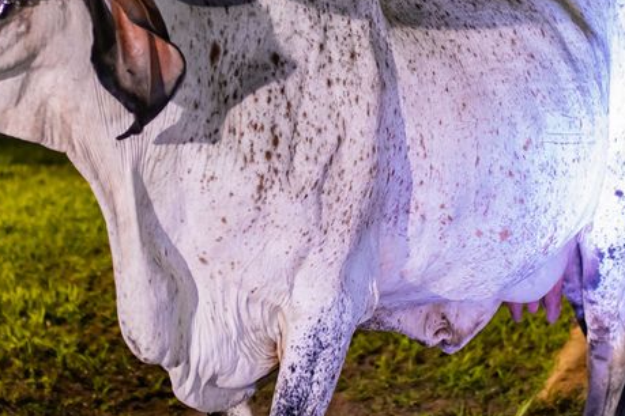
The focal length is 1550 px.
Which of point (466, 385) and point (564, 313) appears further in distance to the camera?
point (564, 313)

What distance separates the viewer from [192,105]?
297 centimetres

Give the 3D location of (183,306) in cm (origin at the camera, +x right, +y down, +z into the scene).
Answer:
(-26, 20, 310)

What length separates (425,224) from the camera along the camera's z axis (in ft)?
10.8

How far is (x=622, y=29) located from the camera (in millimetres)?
4054

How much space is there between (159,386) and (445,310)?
1.88 m

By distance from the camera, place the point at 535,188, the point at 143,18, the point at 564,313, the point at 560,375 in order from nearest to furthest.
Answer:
the point at 143,18, the point at 535,188, the point at 560,375, the point at 564,313

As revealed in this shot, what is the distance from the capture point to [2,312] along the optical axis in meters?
6.06

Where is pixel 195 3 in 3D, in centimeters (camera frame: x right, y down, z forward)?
(-22, -39, 296)

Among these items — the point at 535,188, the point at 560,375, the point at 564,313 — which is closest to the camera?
the point at 535,188

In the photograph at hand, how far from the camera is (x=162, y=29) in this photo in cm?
280

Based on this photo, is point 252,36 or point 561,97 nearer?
point 252,36

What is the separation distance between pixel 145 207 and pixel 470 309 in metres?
1.02

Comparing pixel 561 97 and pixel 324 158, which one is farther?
pixel 561 97

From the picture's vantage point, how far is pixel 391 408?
16.4 ft

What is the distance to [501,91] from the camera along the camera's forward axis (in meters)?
3.46

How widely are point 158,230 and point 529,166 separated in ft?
3.08

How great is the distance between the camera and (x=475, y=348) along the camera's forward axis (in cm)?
563

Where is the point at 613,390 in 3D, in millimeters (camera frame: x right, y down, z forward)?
(769, 468, 3972)

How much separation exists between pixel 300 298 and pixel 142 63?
59cm

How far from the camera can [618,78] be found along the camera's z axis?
4.01 metres

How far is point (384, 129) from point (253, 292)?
428 mm

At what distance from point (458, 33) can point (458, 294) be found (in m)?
0.60
